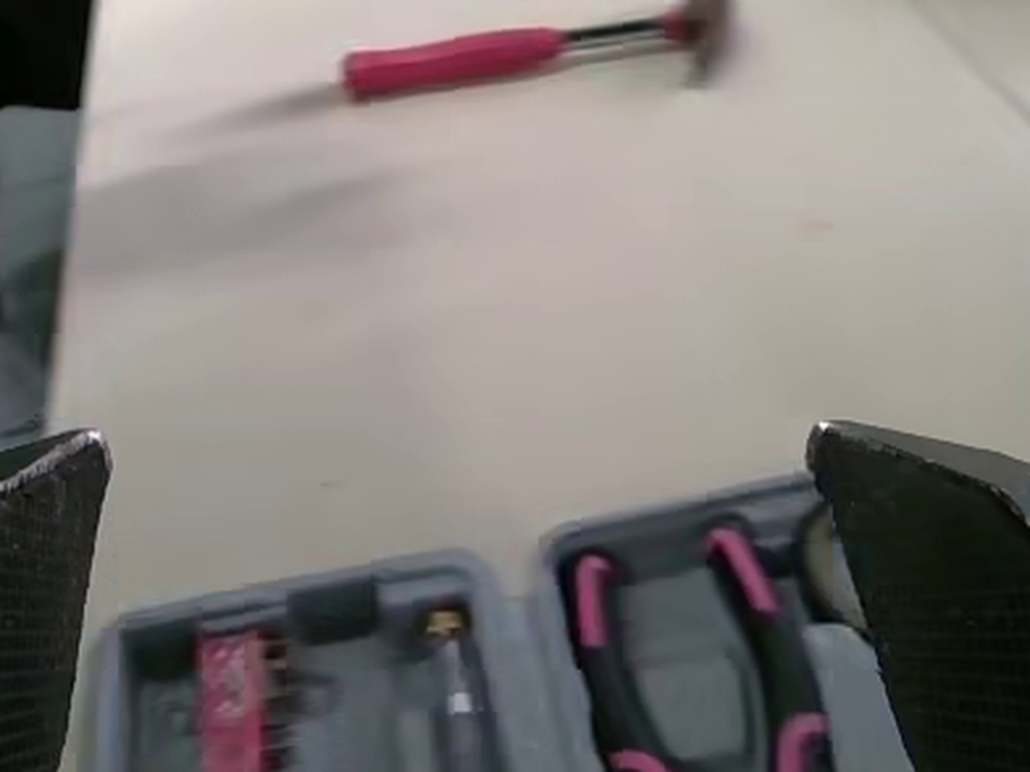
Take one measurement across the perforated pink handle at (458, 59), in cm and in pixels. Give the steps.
Actual size ≈ 10.0 cm
Edges: (345, 76), (564, 45)
Size in pixels = √((564 − 345)² + (76 − 45)²) = 221 px
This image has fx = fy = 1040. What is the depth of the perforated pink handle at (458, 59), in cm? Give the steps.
Depth = focal length × actual size ÷ size in pixels = 1040 × 10.0 ÷ 221 = 47.1 cm
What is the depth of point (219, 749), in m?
0.27
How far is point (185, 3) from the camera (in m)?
0.58
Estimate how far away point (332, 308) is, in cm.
39.2
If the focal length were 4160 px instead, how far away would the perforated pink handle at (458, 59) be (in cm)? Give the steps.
Depth = focal length × actual size ÷ size in pixels = 4160 × 10.0 ÷ 221 = 188.2 cm
